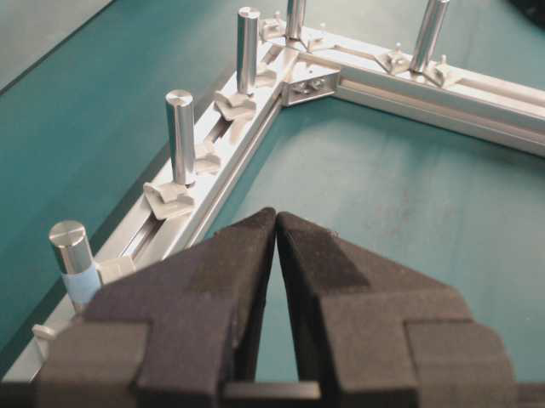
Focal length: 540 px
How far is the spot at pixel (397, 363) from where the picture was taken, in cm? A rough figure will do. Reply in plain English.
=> The spot at pixel (397, 363) sits 7 cm from the camera.
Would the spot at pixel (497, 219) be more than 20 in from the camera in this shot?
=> no
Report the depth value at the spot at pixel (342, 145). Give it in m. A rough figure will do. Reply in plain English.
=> From the viewpoint of this photo, the spot at pixel (342, 145) is 0.34 m away.
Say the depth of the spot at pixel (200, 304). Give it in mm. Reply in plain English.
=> The spot at pixel (200, 304) is at a depth of 79 mm.
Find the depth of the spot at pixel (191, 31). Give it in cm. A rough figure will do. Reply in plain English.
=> The spot at pixel (191, 31) appears at a camera distance of 41 cm.
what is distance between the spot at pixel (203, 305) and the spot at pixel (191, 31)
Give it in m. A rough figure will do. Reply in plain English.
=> The distance of the spot at pixel (203, 305) from the spot at pixel (191, 31) is about 0.37 m.
